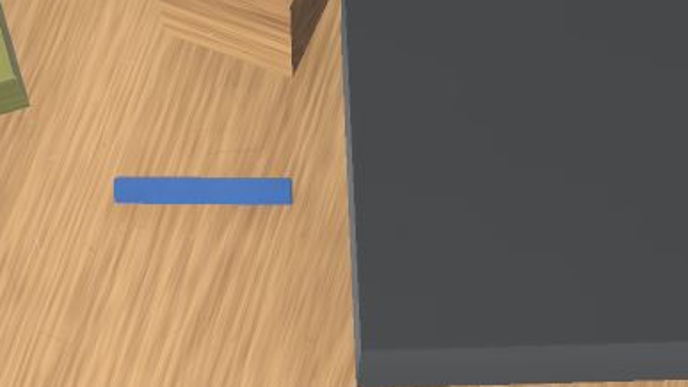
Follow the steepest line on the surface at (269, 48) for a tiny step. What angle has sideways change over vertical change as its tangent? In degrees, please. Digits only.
0
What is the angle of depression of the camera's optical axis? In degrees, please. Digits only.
67
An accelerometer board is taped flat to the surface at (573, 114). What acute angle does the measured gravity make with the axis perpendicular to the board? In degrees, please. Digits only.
0
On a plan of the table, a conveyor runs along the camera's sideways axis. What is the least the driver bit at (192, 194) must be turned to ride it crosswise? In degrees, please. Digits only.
87
